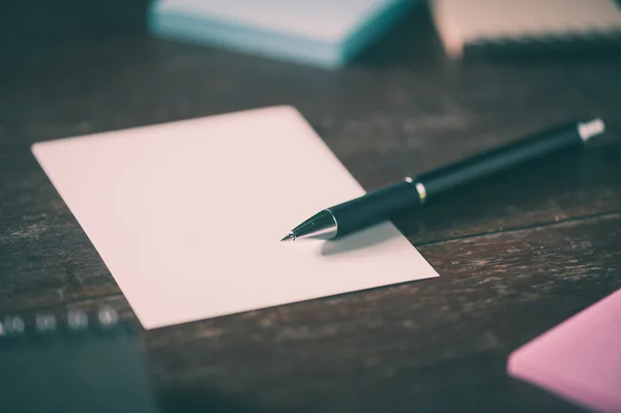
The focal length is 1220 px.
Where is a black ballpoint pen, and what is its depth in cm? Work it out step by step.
Pixel: (440, 183)
Edge pixels: (282, 239), (601, 121)
Apparent size = sqrt((601 - 282)^2 + (239 - 121)^2) = 340 px
Real size ≈ 11.5 cm
Depth = focal length * real size / apparent size = 1220 * 11.5 / 340 = 41.3 cm
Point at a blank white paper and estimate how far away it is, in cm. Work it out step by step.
Pixel: (218, 215)
Edge pixels: (51, 181), (430, 265)
Apparent size = sqrt((430 - 51)^2 + (265 - 181)^2) = 388 px
Real size ≈ 12.8 cm
Depth = focal length * real size / apparent size = 1220 * 12.8 / 388 = 40.2 cm
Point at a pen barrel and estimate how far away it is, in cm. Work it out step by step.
Pixel: (499, 158)
Edge pixels: (424, 185), (578, 131)
Apparent size = sqrt((578 - 424)^2 + (185 - 131)^2) = 163 px
Real size ≈ 5.7 cm
Depth = focal length * real size / apparent size = 1220 * 5.7 / 163 = 42.7 cm
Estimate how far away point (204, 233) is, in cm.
39.2
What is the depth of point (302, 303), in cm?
36.4
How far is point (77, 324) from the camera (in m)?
0.33
